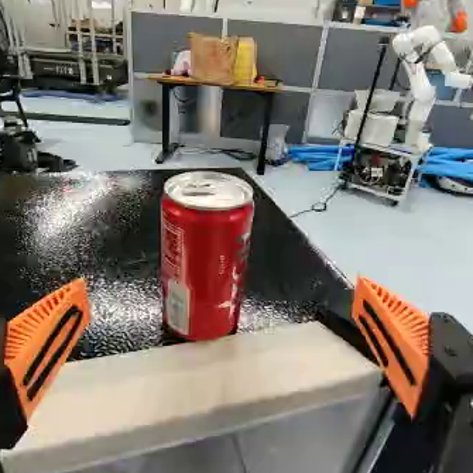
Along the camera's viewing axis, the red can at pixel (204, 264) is 19.7 cm out.
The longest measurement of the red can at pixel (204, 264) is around 11.1 cm.
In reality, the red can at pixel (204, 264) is 5.3 cm wide.
